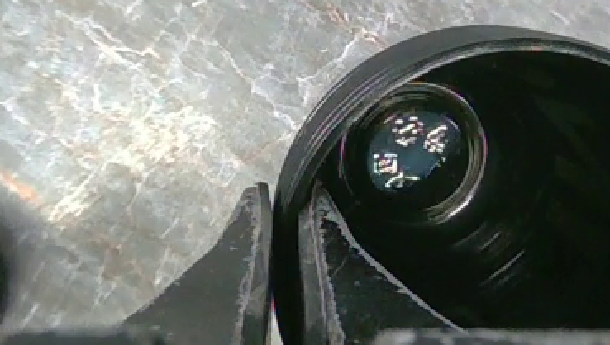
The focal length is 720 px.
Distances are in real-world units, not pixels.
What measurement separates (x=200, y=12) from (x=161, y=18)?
0.84 inches

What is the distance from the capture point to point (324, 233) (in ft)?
0.378

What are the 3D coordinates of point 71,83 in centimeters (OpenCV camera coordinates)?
(-12.2, -4.7, 37.0)

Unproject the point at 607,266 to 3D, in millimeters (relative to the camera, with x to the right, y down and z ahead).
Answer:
(68, 21, 163)

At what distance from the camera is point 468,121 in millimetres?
189

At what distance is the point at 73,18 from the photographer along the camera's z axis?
372mm

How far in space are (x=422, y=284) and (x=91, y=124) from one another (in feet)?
0.770

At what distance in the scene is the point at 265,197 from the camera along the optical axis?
13.8cm

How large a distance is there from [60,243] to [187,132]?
0.281 ft

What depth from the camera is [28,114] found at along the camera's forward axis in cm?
36.9

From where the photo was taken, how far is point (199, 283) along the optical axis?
0.094 meters

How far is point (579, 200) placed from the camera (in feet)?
0.558

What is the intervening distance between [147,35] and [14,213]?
0.377 feet

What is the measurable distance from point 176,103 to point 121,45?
4.3cm

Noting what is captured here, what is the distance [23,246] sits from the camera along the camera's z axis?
1.198 ft

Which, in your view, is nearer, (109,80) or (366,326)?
(366,326)

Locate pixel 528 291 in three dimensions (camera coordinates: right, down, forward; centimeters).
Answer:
(5.5, 2.9, 17.8)

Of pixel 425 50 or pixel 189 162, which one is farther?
pixel 189 162

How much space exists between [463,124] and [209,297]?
0.117 m

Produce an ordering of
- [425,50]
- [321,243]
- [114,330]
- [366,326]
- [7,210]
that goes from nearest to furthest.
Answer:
[114,330] → [366,326] → [321,243] → [425,50] → [7,210]

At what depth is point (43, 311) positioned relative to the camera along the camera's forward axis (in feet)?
1.193

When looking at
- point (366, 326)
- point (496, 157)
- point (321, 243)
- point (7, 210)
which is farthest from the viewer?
point (7, 210)

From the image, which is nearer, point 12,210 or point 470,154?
point 470,154
